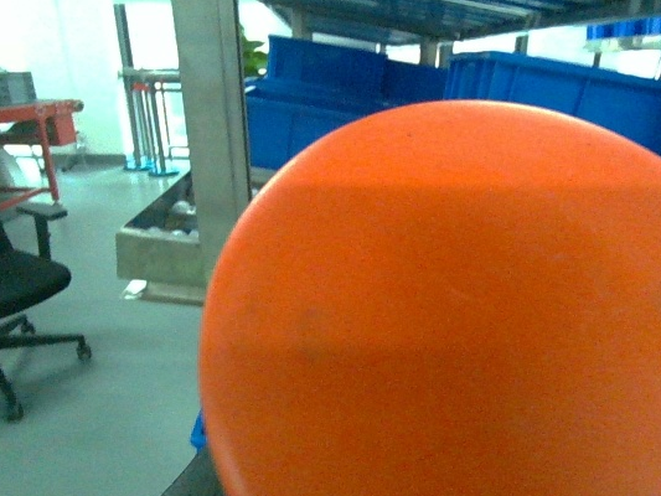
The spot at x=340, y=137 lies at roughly 8 cm from the camera.
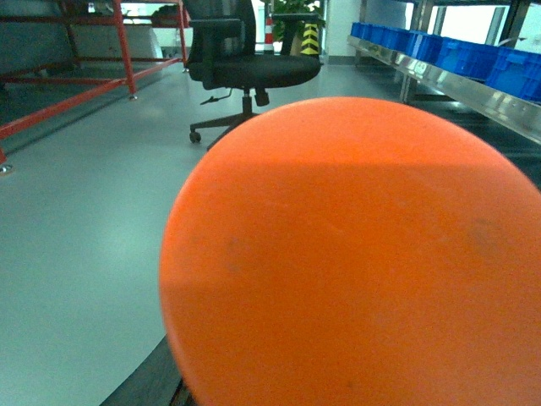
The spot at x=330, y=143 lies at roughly 7 cm from the camera.
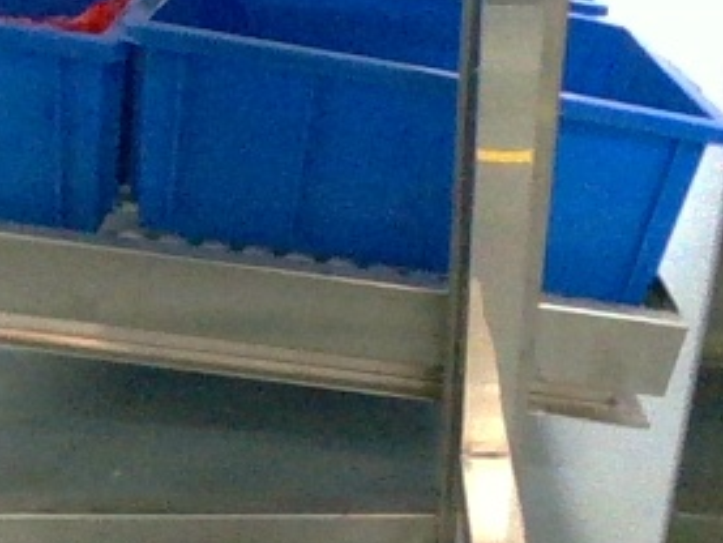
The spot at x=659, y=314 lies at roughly 85 cm from the camera.
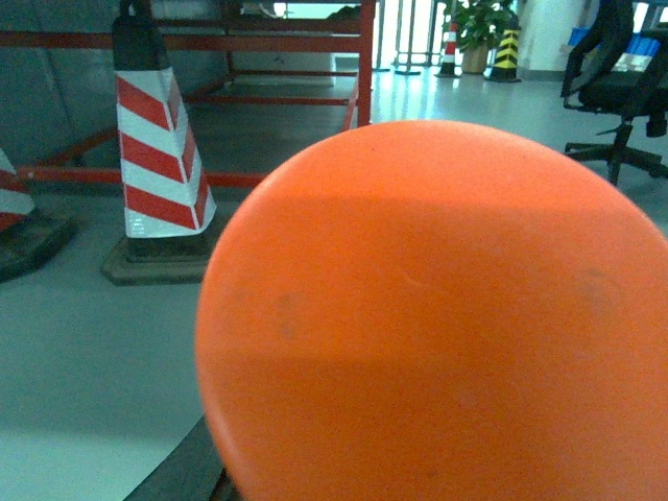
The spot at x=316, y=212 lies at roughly 7 cm from the camera.
